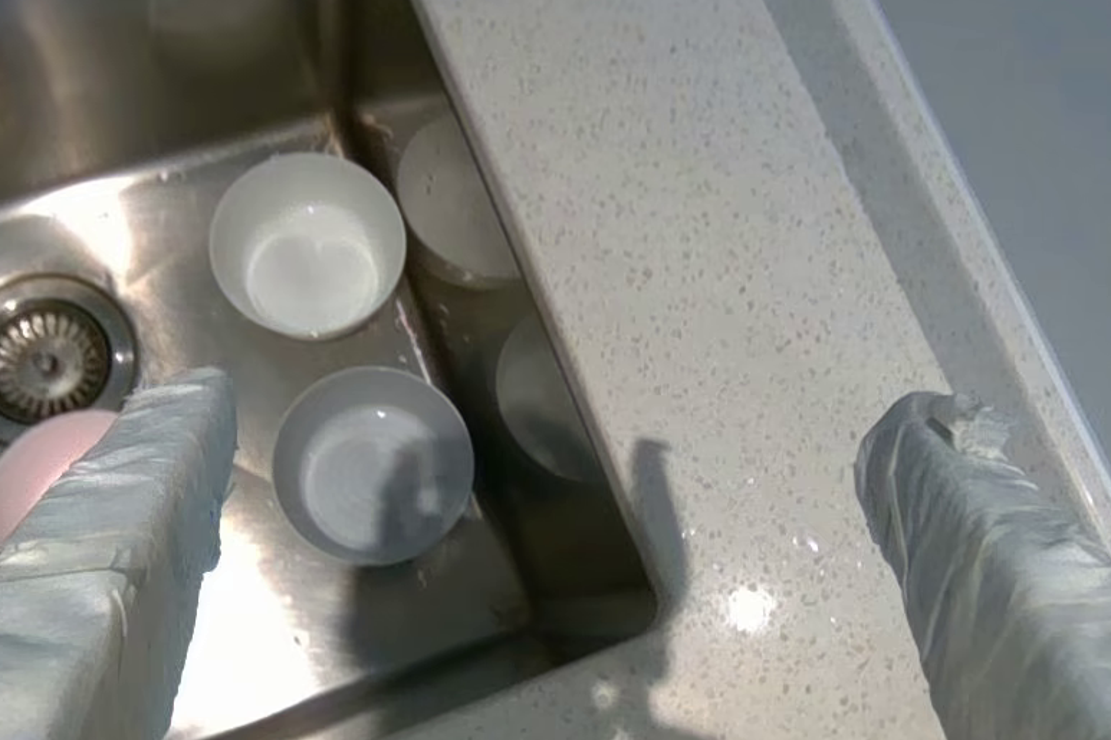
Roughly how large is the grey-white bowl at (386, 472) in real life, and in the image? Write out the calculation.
Physical span ≈ 13.4 cm
Endpoints: (284, 421), (464, 511)
Span in the image = √((464 - 284)² + (511 - 421)²) = 201 px
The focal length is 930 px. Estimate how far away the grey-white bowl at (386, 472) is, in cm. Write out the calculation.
Distance from the camera = focal length × physical span / span in the image = 930 × 13.4 / 201 = 62.0 cm
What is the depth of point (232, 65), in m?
0.58
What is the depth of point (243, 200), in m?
0.62
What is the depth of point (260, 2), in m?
0.54
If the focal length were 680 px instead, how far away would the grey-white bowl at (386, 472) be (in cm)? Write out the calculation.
Distance from the camera = focal length × physical span / span in the image = 680 × 13.4 / 201 = 45.3 cm
